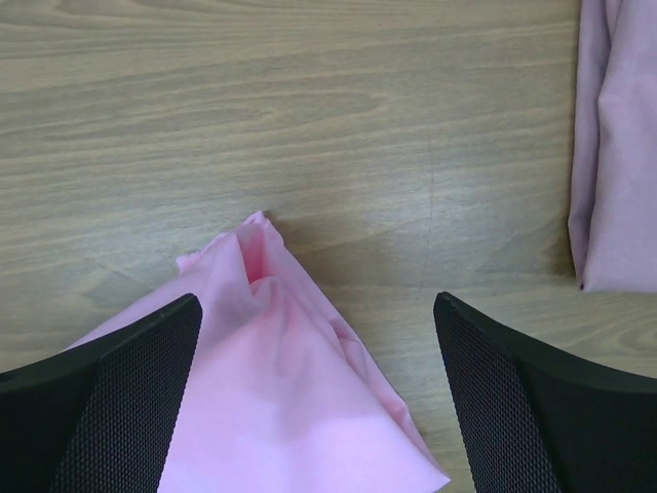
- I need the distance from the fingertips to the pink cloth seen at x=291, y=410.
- 3.1 in
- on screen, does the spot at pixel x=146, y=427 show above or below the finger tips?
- below
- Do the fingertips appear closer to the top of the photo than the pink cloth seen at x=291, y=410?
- yes
